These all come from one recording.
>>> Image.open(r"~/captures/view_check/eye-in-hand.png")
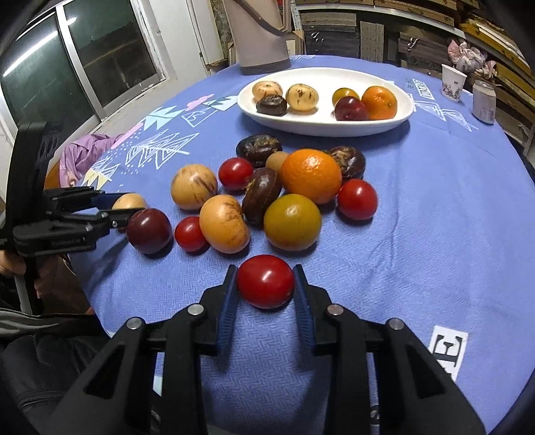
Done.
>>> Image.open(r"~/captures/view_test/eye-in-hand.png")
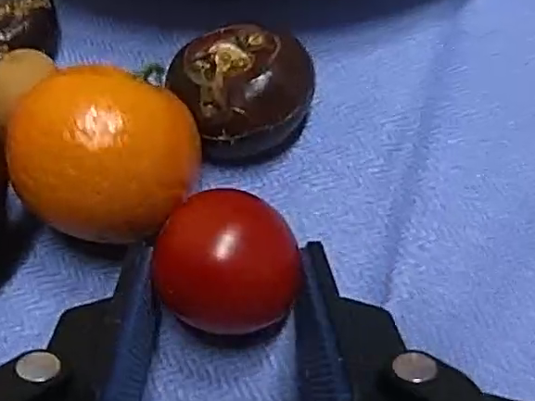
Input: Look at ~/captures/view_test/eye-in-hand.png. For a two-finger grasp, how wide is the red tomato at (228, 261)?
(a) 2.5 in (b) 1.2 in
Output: b
